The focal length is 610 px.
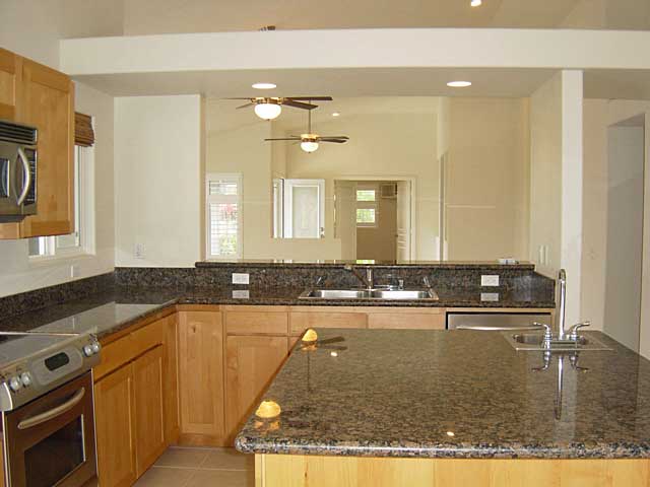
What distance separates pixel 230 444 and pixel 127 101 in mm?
2369

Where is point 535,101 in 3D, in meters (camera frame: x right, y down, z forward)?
(1.39, -0.93, 4.00)

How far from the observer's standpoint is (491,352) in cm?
218

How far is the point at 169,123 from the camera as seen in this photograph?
4.13 meters

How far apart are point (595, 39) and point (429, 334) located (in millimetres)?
2014

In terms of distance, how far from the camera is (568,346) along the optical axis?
224 cm

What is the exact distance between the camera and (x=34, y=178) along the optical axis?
255 centimetres

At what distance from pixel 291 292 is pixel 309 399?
225 centimetres

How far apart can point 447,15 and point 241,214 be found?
4.94m

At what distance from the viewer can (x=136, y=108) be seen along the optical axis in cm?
414

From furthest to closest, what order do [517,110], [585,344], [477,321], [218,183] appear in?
[218,183] → [517,110] → [477,321] → [585,344]

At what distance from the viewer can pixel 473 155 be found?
663 cm

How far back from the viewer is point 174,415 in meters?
3.57

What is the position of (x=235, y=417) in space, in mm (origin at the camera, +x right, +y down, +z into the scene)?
(-538, 1044, 3639)

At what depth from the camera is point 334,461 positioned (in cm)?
148

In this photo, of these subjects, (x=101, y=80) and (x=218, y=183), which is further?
(x=218, y=183)

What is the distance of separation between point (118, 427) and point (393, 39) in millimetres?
2448

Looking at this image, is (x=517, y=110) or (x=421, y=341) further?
(x=517, y=110)

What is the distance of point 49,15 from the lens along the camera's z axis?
3.38 meters

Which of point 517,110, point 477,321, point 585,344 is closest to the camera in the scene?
point 585,344

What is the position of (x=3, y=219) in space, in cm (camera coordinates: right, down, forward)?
(-129, -10, 244)

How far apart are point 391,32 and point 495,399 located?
2332 mm

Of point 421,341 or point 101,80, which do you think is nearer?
point 421,341
